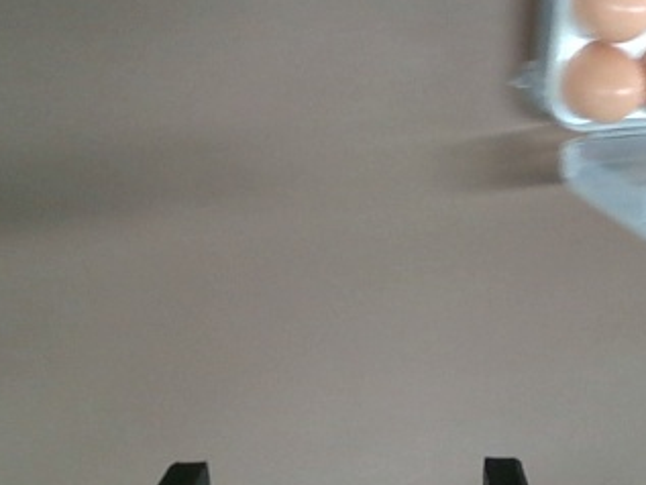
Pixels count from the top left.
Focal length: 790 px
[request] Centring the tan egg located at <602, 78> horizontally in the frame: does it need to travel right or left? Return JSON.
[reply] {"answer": "left"}
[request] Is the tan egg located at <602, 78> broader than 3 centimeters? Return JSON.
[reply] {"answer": true}
